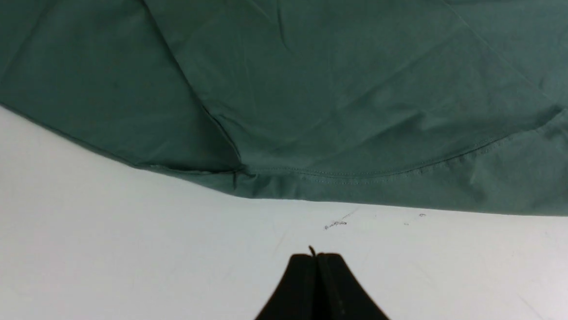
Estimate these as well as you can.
Measure pixel column 503, row 163 to pixel column 451, row 252, straight line. Answer in inches. Answer in JSON. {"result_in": 3.0}
what is distance of pixel column 481, row 284 to the camera
Answer in inches. Answer in JSON. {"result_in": 12.2}
Compute the norm of the vector from pixel column 168, row 48 to pixel column 438, row 247. Answer in inches. Answer in JSON. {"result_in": 10.2}
How far off is pixel column 327, row 219 from pixel column 143, row 178 in inches? Answer in JSON. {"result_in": 5.7}
What's the distance to pixel column 503, row 163 from the camera position in inches? Answer in JSON. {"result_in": 12.8}
At what distance from the camera does pixel column 451, row 252 appear in inches? Answer in JSON. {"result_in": 12.4}
How much distance separates the camera from pixel column 327, row 219 in inches? Answer in JSON. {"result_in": 12.9}
